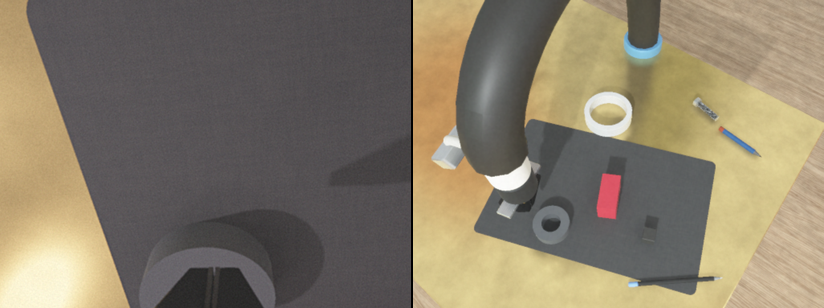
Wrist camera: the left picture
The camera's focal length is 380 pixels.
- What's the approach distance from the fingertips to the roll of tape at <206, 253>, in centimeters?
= 2
